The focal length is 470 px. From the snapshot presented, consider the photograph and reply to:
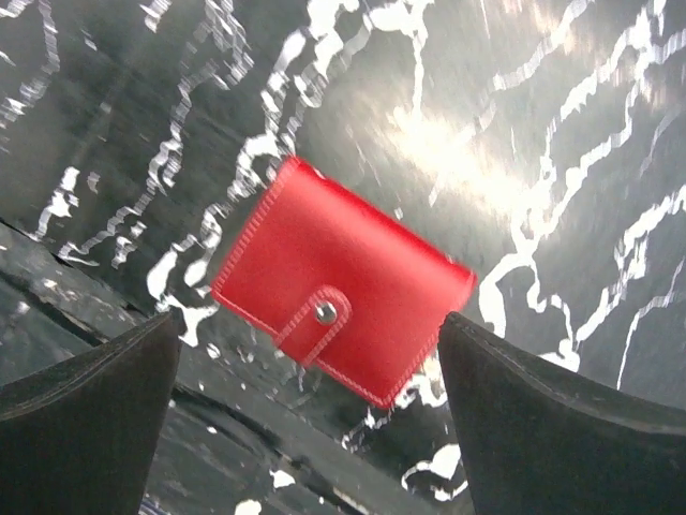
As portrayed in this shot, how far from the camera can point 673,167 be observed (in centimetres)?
22.6

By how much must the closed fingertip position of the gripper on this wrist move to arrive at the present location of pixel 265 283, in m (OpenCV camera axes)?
(-0.026, -0.008, 0.070)

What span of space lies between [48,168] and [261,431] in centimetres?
17.9

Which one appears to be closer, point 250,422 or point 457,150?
point 457,150

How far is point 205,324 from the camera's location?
239 millimetres

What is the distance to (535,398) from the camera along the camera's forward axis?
87mm

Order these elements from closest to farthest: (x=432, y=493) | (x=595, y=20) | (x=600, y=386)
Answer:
1. (x=600, y=386)
2. (x=595, y=20)
3. (x=432, y=493)

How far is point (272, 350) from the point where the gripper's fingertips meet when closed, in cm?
9.9

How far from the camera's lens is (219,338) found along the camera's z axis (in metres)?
0.24

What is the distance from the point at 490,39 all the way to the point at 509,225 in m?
0.09

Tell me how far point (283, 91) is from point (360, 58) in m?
0.04

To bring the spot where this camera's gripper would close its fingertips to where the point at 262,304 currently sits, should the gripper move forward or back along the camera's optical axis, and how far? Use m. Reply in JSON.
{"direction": "forward", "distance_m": 0.072}

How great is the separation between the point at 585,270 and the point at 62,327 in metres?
0.28

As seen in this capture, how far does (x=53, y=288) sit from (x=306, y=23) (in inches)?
7.59

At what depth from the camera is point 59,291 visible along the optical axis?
0.24m

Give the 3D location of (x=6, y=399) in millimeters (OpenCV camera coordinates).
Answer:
(-57, 24, 74)

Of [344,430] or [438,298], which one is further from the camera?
[344,430]

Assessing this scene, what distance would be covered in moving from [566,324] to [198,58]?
22.3 cm

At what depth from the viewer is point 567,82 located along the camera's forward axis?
8.72 inches

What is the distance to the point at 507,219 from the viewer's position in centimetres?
23.0

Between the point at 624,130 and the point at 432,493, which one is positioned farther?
the point at 432,493

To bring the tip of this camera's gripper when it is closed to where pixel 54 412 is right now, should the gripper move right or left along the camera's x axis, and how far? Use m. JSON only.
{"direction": "left", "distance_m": 0.037}

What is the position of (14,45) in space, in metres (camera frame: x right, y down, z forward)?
(-0.164, -0.106, 0.221)

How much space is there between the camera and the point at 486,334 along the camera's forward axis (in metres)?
0.12

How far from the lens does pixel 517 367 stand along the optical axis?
3.89 inches

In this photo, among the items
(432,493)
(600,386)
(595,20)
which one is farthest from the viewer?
(432,493)

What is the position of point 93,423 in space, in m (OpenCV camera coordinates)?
(-0.049, 0.033, 0.088)
